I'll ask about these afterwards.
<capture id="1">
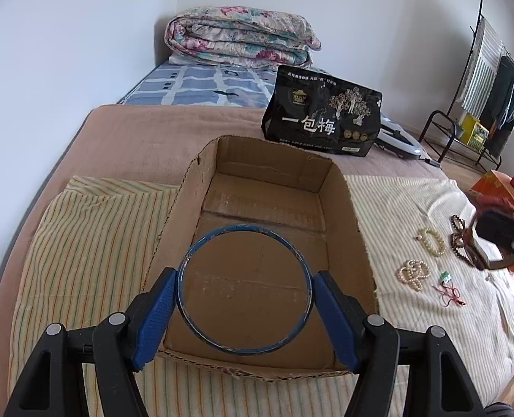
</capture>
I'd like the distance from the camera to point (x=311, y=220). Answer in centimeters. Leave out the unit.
29.5
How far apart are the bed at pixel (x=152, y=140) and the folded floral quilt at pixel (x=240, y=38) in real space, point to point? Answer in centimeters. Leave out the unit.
83.9
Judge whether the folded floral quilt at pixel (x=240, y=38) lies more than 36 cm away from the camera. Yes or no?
yes
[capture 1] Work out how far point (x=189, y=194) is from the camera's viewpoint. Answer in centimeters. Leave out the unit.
23.0
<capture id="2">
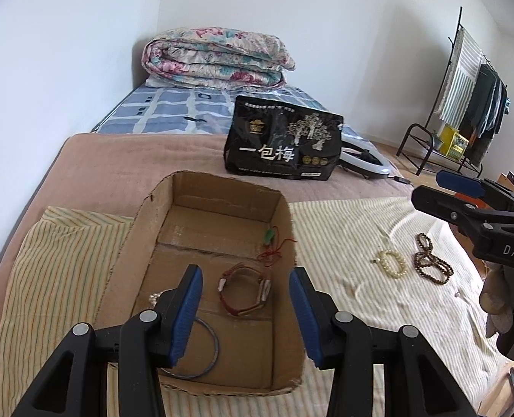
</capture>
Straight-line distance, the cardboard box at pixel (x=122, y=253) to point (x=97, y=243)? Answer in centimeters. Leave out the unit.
10.2
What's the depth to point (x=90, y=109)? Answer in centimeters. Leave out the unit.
52.0
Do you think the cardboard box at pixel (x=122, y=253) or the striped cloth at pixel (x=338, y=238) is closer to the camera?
cardboard box
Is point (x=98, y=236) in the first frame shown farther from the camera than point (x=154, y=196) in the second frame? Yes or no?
no
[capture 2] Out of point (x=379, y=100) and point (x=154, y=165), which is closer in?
point (x=154, y=165)
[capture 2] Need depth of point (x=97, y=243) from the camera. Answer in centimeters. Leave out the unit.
25.6
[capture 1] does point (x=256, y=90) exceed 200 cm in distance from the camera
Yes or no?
no
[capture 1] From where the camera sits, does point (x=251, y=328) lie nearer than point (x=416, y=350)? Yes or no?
no
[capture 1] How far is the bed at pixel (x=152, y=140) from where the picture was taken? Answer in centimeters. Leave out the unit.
37.6
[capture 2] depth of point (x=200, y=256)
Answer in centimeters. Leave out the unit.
28.4
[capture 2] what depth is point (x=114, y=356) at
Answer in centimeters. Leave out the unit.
5.7
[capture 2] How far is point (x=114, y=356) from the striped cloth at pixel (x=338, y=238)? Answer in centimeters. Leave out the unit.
36.4
